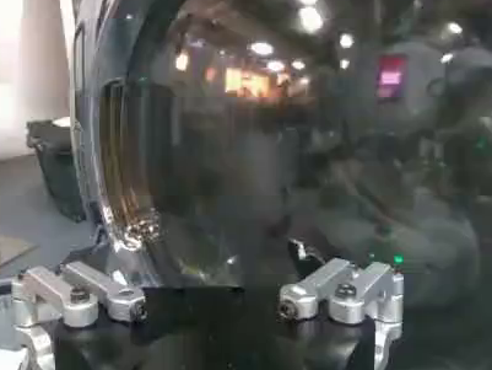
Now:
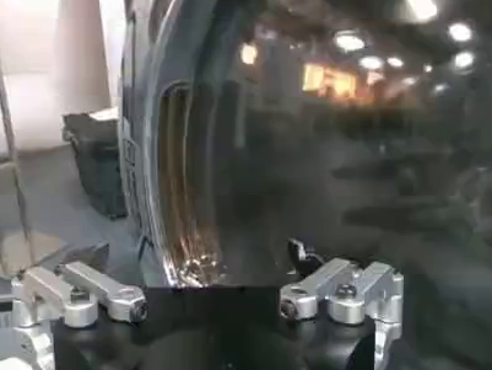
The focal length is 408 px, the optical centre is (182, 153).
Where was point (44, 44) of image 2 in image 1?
[8, 54]
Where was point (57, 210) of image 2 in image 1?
[23, 215]
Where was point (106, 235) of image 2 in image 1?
[71, 236]
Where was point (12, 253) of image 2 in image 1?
out of view
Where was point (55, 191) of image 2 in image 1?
[22, 196]
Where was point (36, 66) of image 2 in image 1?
out of view
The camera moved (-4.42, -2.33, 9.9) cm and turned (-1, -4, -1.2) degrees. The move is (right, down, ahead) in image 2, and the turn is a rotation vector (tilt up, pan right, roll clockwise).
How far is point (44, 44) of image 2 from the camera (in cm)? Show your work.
Same point in image 1: (8, 54)
Lens distortion: small
With the camera's turn undone = (8, 54) rotated by (1, 4, 1.2) degrees = (42, 46)
Shift in x = 42 − 44 = -2 px, too small to triangulate
Depth ≈ 149.2 cm
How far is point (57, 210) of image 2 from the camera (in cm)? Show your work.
Same point in image 1: (23, 215)
Lens distortion: small
With the camera's turn undone = (23, 215) rotated by (1, 4, 1.2) degrees = (54, 203)
Shift in y = 203 − 210 = -7 px, too small to triangulate
Depth ≈ 188.6 cm
